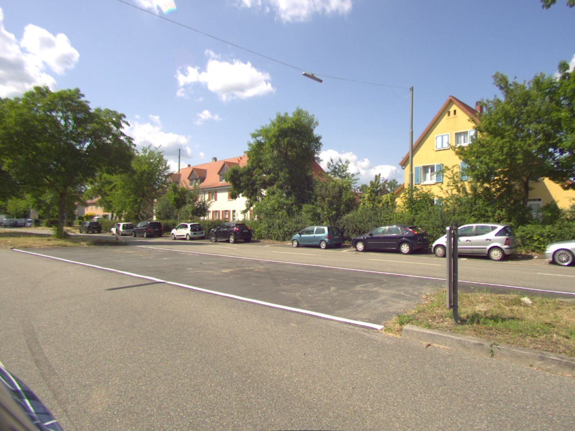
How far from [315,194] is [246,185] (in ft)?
28.4

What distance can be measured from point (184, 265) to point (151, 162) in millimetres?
40588

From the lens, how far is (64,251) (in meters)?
17.8

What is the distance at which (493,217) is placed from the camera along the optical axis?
17550 millimetres

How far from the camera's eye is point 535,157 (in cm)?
1696

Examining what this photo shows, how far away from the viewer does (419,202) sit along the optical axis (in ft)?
66.3

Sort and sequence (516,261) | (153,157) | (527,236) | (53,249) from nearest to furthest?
(516,261)
(527,236)
(53,249)
(153,157)

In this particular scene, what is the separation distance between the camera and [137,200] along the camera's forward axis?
44.7 metres

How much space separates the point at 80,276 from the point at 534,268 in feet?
47.8

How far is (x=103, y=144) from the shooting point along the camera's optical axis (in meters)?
25.8

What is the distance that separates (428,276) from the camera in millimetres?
9710

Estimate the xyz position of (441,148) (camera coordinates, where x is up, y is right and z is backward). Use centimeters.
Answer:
(521, 1229, -2805)

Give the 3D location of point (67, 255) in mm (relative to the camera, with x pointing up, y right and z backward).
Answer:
(-1675, -9425, -15880)

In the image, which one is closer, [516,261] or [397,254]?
[516,261]

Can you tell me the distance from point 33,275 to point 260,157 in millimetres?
19034

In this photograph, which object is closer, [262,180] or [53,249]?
[53,249]

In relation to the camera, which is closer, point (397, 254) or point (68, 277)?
point (68, 277)

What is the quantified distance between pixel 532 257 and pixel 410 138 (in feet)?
33.9

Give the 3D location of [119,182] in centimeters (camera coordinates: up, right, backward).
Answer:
(387, -2055, -4502)

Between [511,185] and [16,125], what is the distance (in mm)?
28693

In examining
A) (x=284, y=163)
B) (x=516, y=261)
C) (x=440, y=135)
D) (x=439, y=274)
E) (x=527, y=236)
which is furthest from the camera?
(x=440, y=135)

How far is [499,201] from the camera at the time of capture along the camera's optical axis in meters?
17.7

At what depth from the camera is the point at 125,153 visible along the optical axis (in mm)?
25284
